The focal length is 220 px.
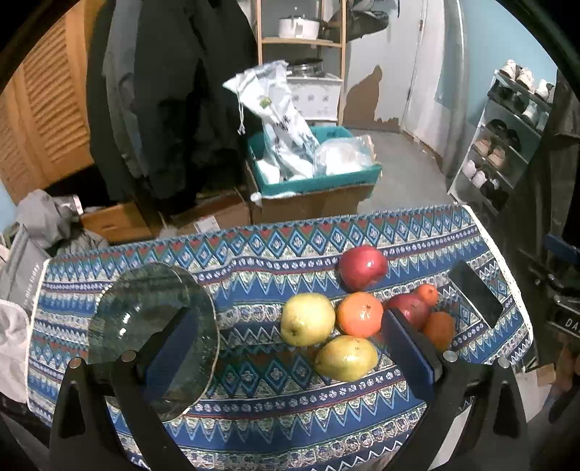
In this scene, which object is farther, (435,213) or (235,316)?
(435,213)

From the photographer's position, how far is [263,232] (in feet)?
1.24

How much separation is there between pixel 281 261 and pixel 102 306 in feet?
1.06

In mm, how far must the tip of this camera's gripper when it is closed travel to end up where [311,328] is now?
128

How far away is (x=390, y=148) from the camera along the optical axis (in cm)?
140.8

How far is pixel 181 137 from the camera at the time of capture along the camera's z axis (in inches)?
18.98

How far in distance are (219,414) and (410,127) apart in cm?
211.5

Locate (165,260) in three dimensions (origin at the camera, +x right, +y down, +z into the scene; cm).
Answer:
(-21.7, 2.8, 35.2)

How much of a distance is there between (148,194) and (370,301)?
2.819 feet

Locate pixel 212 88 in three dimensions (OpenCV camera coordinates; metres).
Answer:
(-0.191, -0.391, 0.433)

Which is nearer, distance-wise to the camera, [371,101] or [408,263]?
[408,263]

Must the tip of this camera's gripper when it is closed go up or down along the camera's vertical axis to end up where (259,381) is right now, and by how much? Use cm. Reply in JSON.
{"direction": "down", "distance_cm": 13.1}

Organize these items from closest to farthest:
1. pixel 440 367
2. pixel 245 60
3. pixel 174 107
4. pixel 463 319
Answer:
pixel 440 367 < pixel 463 319 < pixel 174 107 < pixel 245 60

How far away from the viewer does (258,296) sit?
303 mm

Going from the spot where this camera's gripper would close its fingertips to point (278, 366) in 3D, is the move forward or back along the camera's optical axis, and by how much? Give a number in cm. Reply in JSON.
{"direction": "forward", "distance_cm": 12.0}

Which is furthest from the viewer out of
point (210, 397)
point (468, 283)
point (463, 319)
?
point (468, 283)

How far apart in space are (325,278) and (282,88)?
529 mm

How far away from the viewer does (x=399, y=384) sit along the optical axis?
240 millimetres

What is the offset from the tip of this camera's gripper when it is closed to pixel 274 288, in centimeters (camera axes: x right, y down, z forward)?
(-2.0, 3.0, 18.9)

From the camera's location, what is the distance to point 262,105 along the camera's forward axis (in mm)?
447

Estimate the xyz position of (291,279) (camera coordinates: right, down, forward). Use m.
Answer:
(0.004, 0.054, 0.341)

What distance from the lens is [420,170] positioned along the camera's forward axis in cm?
126.1

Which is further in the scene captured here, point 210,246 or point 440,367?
point 210,246

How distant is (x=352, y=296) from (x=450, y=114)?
1.73 meters

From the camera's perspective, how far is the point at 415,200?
1052 millimetres

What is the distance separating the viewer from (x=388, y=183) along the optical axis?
1.13m
